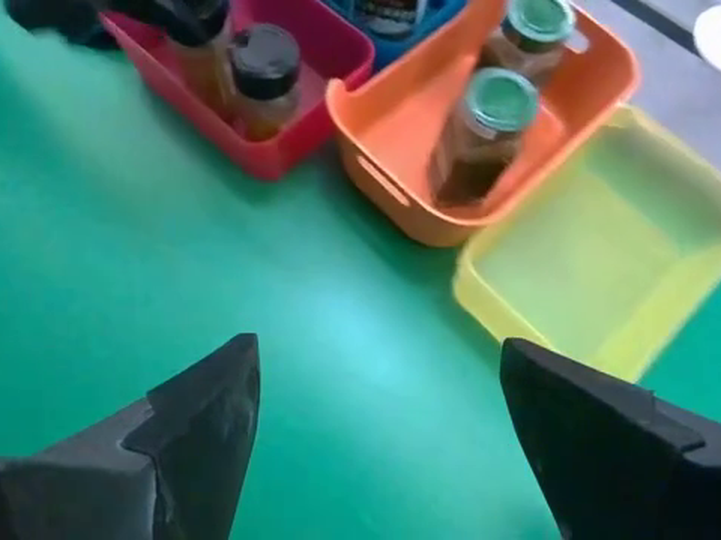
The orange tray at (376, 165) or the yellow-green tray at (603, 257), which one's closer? The orange tray.
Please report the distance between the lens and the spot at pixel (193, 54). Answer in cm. 31.6 cm.
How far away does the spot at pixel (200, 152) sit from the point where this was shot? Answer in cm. 39.5 cm.
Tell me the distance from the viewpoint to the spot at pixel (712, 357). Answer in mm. 371 mm.
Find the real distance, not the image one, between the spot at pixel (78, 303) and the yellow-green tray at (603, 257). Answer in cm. 39.4 cm.
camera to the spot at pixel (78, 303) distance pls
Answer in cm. 34.5 cm.
